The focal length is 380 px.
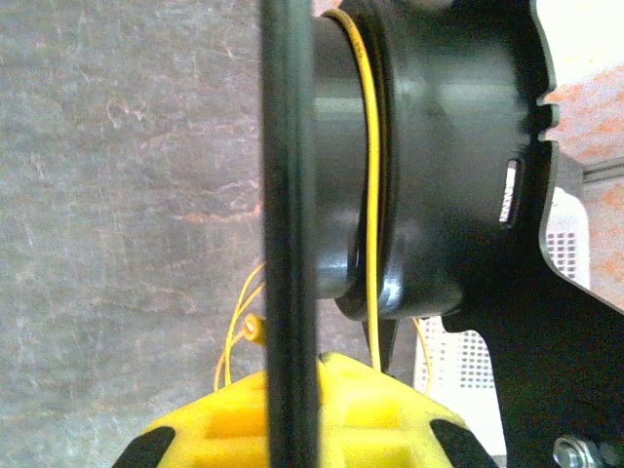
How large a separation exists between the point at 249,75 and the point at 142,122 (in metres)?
0.143

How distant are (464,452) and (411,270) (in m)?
0.051

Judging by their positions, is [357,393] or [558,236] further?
[558,236]

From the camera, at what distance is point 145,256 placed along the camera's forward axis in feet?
1.314

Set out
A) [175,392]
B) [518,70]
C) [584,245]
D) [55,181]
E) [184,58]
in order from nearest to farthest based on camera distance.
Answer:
[518,70]
[55,181]
[175,392]
[184,58]
[584,245]

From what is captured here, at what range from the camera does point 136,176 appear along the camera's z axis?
1.326 feet

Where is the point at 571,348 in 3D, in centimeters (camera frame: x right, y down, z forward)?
(6.3, 2.7, 9.0)

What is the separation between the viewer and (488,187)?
95 mm

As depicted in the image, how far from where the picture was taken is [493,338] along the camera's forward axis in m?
0.112

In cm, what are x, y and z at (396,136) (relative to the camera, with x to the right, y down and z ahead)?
(2.1, -2.3, 8.9)

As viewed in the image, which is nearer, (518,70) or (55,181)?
(518,70)

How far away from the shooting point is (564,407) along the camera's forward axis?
91 millimetres

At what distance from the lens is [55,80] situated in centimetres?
38.0

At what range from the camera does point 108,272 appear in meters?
0.384

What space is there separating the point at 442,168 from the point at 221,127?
1.304 ft

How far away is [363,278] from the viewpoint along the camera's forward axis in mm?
107

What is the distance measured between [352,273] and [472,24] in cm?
6.9

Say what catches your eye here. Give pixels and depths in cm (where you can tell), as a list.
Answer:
- cables (372, 195)
- black spool (290, 195): 4.2 cm
